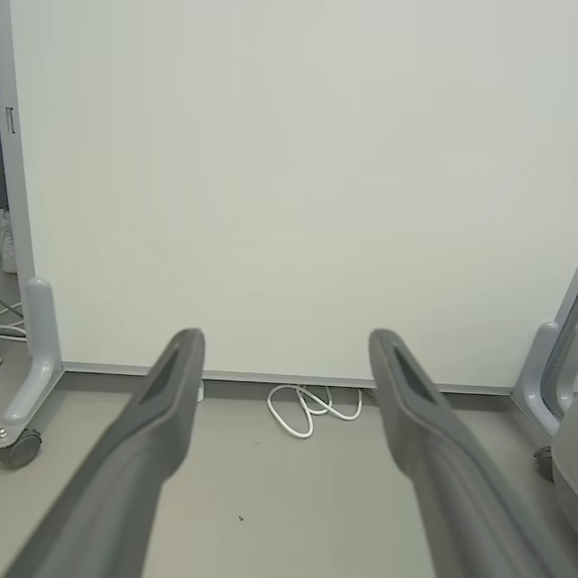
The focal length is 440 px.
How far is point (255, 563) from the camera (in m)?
0.603
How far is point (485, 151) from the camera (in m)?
0.715
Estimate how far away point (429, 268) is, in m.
0.801
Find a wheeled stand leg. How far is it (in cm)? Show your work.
Pixel: (15, 440)
Edge pixels: (9, 466), (52, 299)
Apparent span = √((52 - 9)² + (466 - 299)²) = 172 px
Actual span ≈ 28.1 cm
Depth = focal length × actual span / apparent span = 440 × 28.1 / 172 = 71.9 cm
